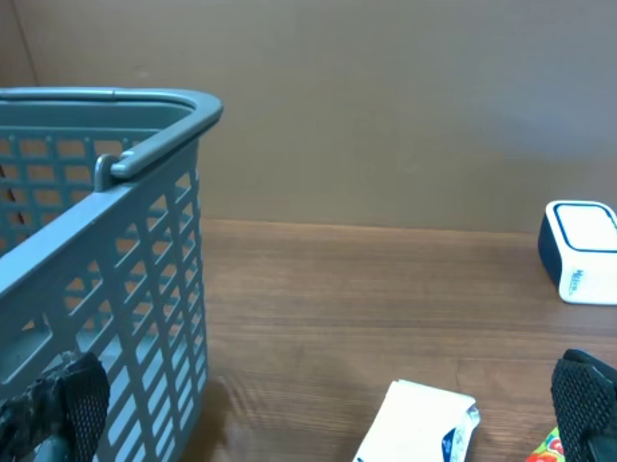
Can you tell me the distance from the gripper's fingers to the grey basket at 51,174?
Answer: Something like 0.390m.
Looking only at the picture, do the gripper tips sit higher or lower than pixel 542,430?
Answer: In the picture, the gripper tips appear higher than pixel 542,430.
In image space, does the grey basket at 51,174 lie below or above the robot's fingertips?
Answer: The grey basket at 51,174 appears above the robot's fingertips in the photo.
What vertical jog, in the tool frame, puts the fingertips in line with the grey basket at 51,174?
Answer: Shift 0.059m down.
